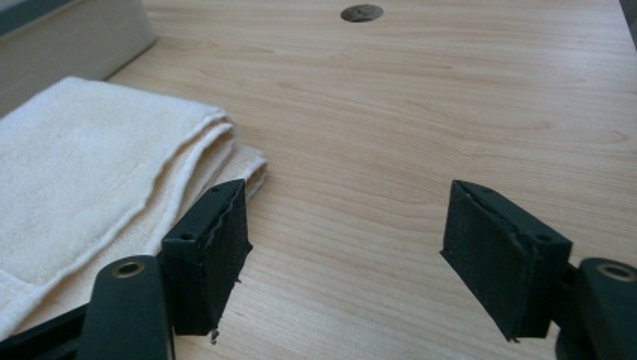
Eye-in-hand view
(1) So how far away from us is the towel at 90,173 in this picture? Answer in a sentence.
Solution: I'd estimate 7 inches.
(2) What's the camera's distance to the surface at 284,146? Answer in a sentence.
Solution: I'd estimate 9 inches.
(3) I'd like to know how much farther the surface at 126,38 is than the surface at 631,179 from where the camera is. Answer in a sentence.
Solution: It's 6 inches deeper.
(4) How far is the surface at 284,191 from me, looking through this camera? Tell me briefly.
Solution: Depth: 8 inches.
